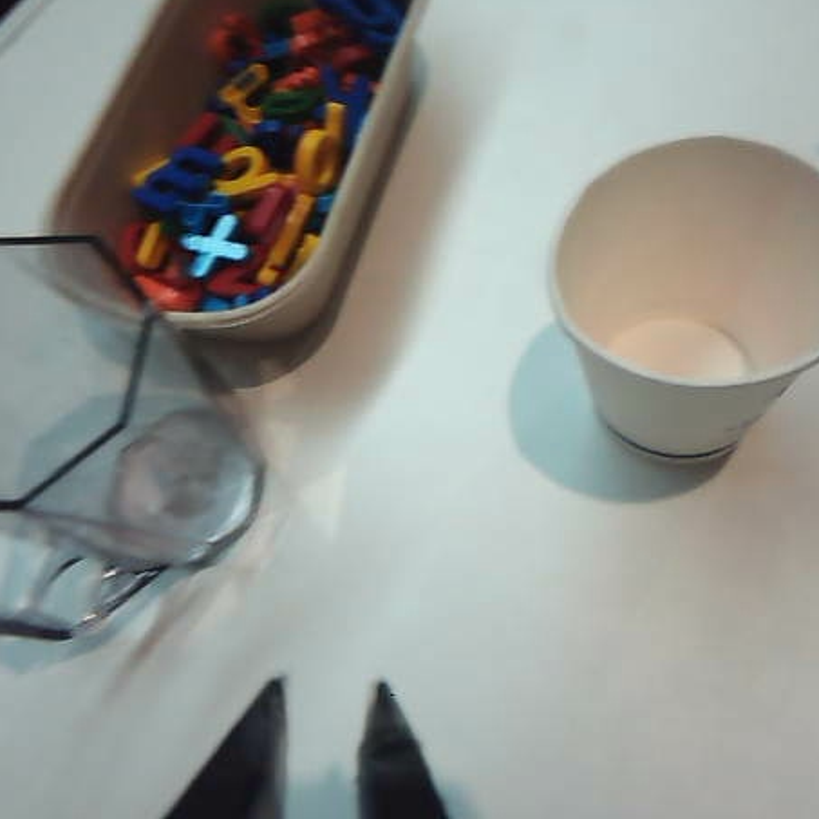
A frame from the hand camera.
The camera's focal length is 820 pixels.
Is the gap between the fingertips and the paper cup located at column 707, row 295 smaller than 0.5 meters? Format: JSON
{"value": true}

